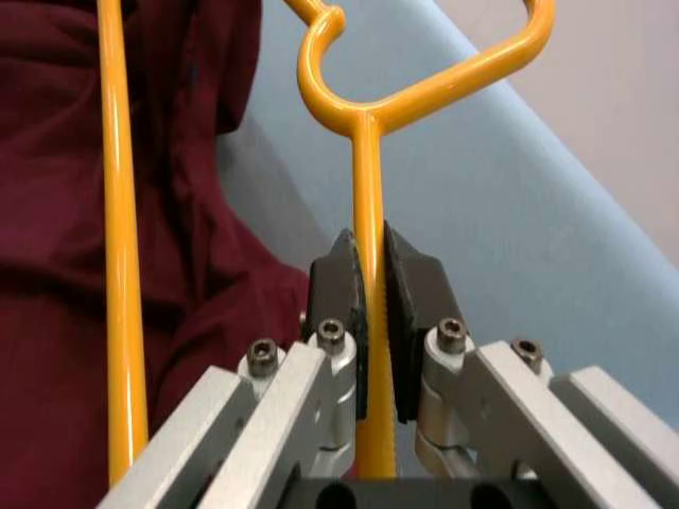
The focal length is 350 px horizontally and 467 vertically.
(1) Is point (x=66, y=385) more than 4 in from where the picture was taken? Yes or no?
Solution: yes
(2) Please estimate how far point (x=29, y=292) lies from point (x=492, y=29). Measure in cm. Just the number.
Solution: 76.7
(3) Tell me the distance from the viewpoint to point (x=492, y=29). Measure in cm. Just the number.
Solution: 67.1
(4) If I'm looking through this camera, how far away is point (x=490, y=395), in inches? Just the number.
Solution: 2.7
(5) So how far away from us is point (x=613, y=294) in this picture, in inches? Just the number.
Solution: 19.2
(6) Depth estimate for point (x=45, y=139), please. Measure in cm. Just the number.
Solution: 30.0
